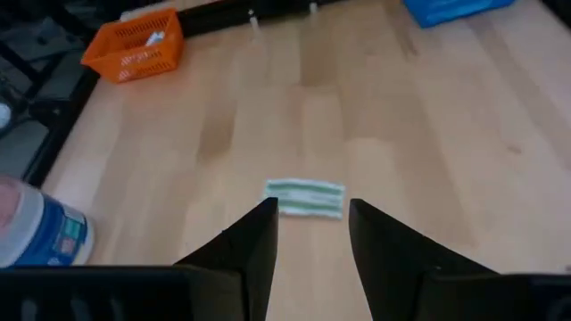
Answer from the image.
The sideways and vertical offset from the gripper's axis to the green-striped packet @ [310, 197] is 1.2 centimeters right and 8.0 centimeters down.
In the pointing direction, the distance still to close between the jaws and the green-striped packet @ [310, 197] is 17.3 centimeters.
